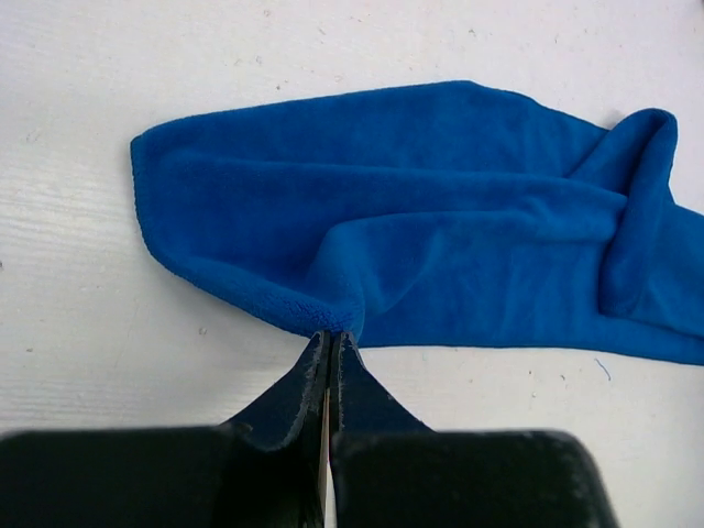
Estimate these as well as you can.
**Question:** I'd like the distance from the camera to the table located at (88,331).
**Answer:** Approximately 0.200 meters

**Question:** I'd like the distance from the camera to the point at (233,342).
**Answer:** Approximately 0.226 meters

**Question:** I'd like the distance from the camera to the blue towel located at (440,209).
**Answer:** Approximately 0.275 meters

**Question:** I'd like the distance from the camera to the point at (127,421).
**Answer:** Approximately 0.204 meters

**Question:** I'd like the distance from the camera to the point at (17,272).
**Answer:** Approximately 0.191 meters

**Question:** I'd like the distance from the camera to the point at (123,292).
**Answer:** Approximately 0.208 meters

